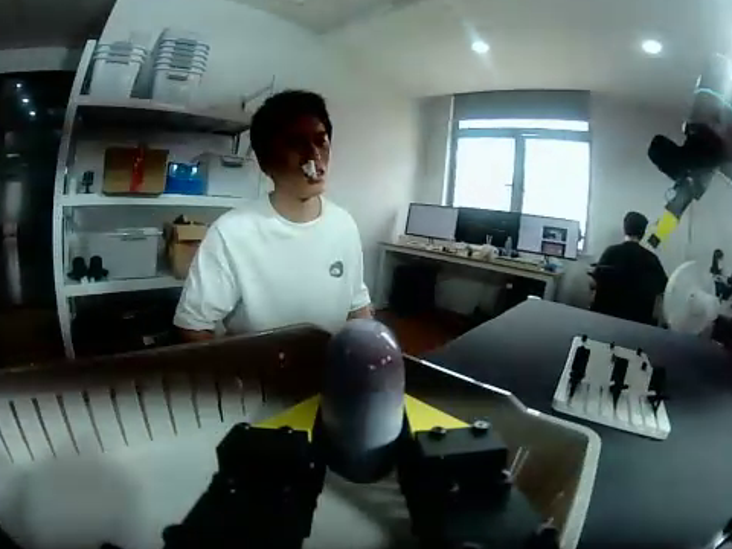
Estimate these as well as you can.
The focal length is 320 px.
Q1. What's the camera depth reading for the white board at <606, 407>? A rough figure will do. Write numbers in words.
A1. Twenty-six centimetres.

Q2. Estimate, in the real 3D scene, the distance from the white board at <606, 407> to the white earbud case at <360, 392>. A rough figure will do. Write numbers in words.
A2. Thirty-four centimetres.

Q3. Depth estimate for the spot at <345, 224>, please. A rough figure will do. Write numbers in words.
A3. Ninety-one centimetres.

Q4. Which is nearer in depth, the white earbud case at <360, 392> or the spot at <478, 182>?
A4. The white earbud case at <360, 392>.

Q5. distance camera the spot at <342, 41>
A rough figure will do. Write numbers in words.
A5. Two hundred thirty-four centimetres.

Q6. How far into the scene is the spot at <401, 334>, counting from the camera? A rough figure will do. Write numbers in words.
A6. Two hundred sixty-six centimetres.

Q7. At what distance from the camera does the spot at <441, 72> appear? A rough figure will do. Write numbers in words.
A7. Two hundred seventy-three centimetres.

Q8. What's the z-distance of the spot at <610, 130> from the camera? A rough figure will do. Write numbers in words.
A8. Two hundred fifteen centimetres.

